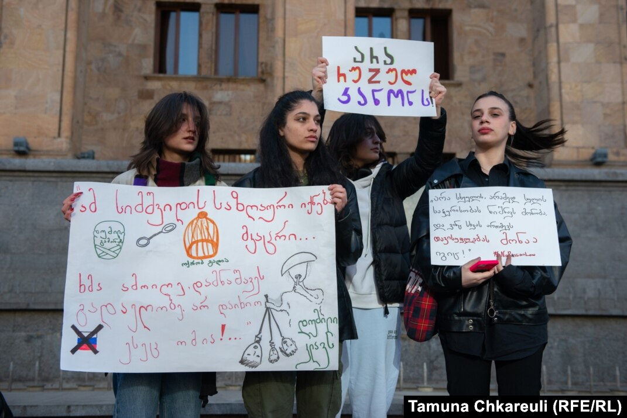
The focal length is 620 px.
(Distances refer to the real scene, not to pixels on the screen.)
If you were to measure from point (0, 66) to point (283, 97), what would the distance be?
980 centimetres

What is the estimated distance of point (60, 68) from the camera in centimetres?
1160

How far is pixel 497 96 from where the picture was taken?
374 centimetres

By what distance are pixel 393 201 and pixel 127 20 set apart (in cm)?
1310

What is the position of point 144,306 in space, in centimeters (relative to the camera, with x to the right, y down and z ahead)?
(-90, 52, 330)

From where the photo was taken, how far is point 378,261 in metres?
3.90

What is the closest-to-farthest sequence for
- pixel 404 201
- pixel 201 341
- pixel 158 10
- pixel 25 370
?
pixel 201 341 < pixel 404 201 < pixel 25 370 < pixel 158 10

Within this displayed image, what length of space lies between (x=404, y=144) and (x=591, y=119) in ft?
14.8

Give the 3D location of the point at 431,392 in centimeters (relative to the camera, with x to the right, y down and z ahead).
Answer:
(129, 201, 678)

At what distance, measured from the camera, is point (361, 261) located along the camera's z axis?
12.9 feet

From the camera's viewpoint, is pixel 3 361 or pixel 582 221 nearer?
pixel 3 361

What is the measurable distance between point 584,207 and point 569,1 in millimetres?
4576

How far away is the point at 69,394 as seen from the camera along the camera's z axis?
6.40 m

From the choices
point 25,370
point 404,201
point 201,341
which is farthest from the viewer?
point 25,370

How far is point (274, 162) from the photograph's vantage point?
3.53m

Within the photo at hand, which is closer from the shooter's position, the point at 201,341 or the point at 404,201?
the point at 201,341

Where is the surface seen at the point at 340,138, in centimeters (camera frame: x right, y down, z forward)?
(19, -49, 432)

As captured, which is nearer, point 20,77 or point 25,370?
point 25,370

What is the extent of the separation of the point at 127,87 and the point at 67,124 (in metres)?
3.85

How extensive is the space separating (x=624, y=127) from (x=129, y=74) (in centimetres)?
1098

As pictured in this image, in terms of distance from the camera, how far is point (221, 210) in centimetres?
341

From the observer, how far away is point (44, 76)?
11.5 m

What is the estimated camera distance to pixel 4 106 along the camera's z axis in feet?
37.2
